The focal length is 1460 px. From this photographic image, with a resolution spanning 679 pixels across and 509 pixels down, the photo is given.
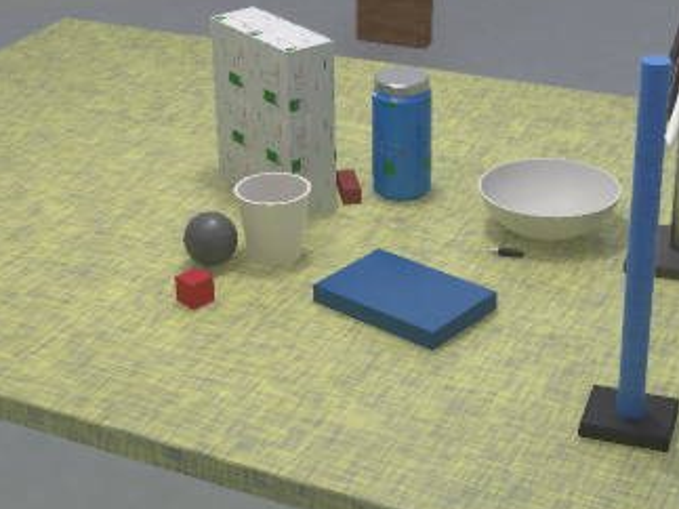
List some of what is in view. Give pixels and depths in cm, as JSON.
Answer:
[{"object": "jar", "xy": [402, 133], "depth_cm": 168.0}, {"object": "ball", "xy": [211, 238], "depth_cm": 155.1}, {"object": "box", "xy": [274, 102], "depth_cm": 163.9}, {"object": "bowl", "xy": [549, 196], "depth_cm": 170.0}]

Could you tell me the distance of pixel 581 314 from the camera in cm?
148.3

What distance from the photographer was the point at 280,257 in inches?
62.29

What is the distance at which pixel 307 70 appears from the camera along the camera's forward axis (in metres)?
1.61

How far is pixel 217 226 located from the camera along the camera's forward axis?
155.6cm

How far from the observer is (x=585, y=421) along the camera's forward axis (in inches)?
50.71

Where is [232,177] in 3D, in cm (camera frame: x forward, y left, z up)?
(177.1, 13.1, 9.3)

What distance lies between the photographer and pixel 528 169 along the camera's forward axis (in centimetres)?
170.4

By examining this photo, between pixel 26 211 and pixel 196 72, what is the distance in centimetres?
49.3

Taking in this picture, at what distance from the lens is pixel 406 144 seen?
5.533ft

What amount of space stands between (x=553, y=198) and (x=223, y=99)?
1.326 ft

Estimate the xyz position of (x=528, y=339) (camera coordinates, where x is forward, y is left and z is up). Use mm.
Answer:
(1441, -184, -82)

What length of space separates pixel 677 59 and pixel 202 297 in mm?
537

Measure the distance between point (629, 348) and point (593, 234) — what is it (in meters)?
0.39

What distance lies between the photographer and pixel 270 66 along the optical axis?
1624 millimetres
